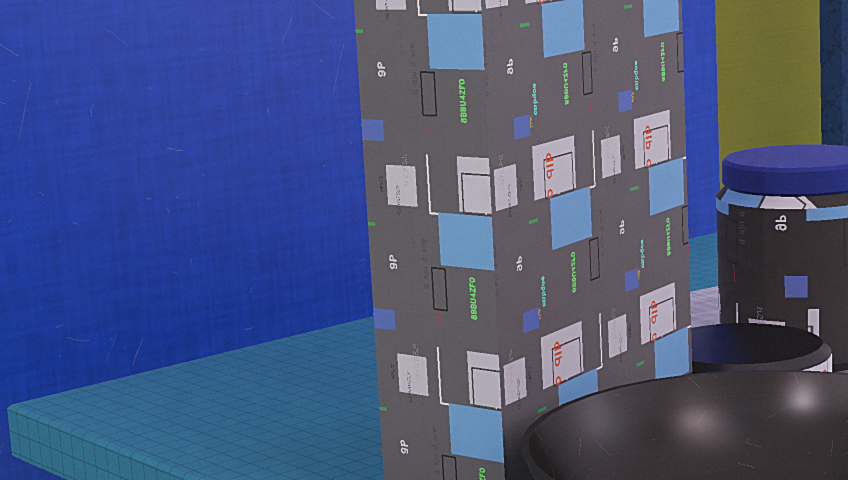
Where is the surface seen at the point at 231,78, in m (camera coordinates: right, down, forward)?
(-0.114, -0.096, 1.095)

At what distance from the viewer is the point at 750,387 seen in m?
0.776

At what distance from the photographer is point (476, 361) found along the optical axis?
28.78 inches

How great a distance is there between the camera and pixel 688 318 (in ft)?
2.768

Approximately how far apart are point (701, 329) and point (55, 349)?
0.368 m

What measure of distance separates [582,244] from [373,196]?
0.297ft

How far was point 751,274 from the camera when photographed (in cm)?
94.6

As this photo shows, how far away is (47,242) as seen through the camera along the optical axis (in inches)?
40.55

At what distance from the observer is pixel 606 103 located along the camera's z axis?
774 mm

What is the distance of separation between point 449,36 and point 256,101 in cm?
41.4

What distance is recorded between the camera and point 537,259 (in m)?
0.741

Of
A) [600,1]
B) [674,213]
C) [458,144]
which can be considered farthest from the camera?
[674,213]

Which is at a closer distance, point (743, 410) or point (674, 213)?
point (743, 410)

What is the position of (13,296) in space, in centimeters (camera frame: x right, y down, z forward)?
(-22.6, 3.1, 102.1)

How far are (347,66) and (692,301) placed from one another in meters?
0.257

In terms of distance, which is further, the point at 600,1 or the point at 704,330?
the point at 704,330

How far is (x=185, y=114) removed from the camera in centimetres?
107.8
